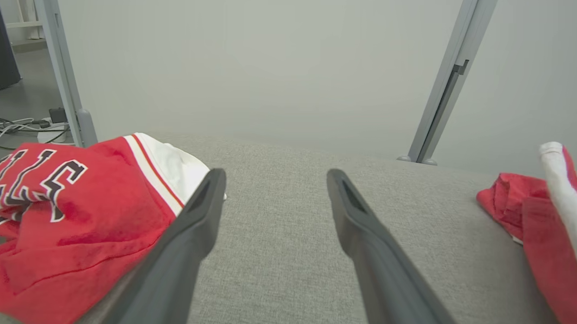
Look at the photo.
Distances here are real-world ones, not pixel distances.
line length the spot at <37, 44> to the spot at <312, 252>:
3.389 meters
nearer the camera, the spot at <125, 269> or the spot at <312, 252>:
The spot at <125, 269>
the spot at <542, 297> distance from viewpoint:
0.216 meters
